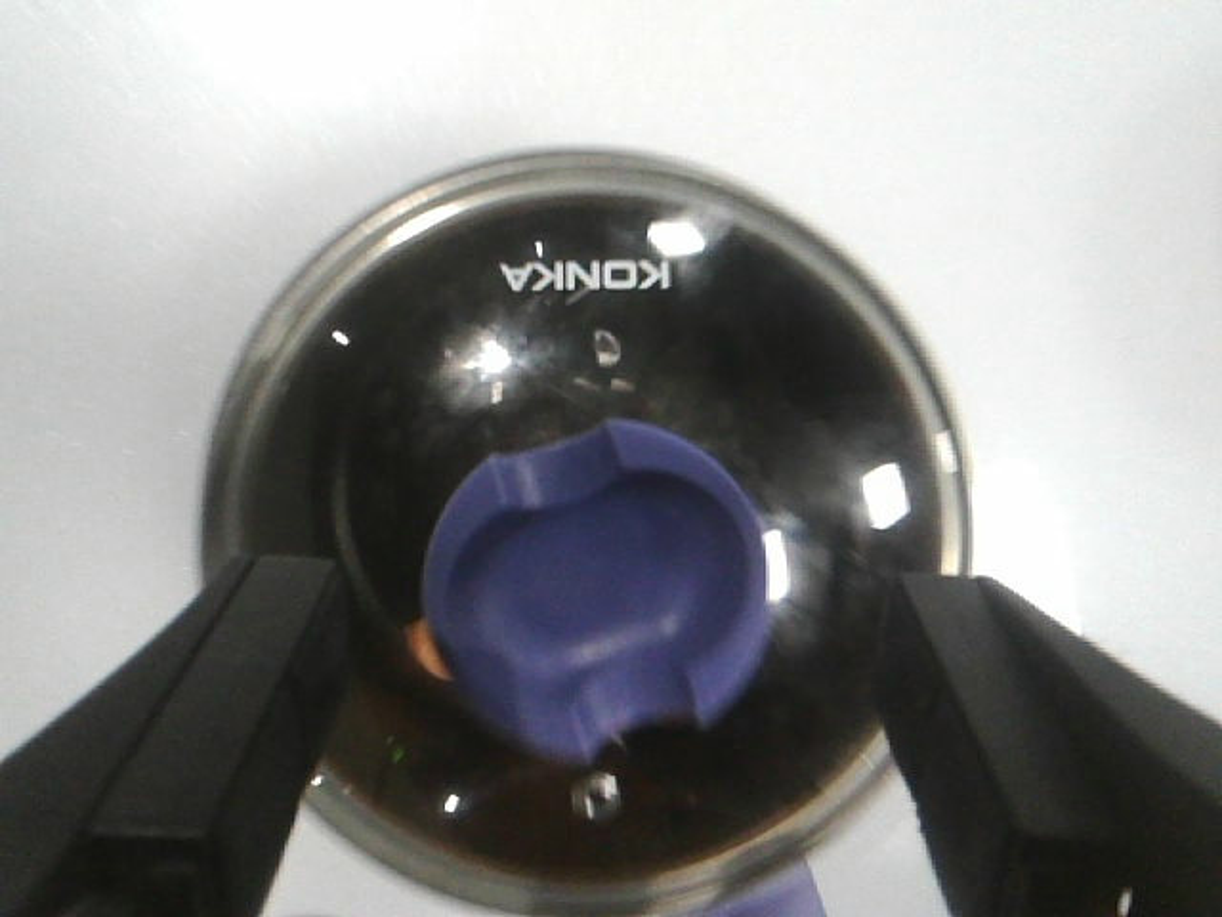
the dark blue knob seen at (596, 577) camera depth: 17.2 centimeters
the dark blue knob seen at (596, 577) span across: 6.1 centimeters
